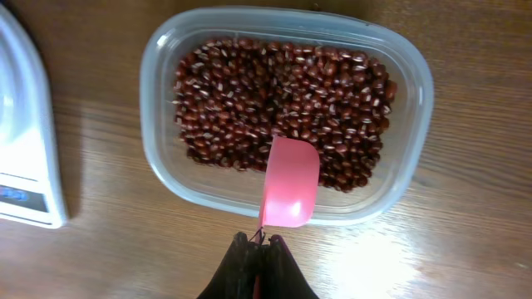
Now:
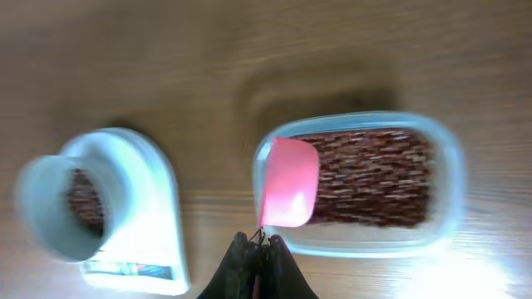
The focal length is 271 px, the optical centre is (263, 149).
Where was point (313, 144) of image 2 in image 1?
[244, 56]
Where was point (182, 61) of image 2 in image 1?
out of view
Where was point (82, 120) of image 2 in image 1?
out of view
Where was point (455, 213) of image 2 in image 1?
[403, 180]
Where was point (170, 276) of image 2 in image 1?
[44, 208]
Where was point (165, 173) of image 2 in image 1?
[32, 67]
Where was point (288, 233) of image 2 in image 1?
[186, 174]
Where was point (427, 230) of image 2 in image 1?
[362, 196]
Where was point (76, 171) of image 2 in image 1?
out of view
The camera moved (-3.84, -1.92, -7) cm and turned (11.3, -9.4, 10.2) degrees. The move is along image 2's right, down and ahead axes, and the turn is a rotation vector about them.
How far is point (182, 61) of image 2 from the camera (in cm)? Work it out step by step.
Same point in image 1: out of view, so can't triangulate
Estimated depth ~ 32.0 cm
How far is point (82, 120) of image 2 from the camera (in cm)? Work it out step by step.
Same point in image 1: out of view, so can't triangulate
Estimated depth ~ 37.0 cm
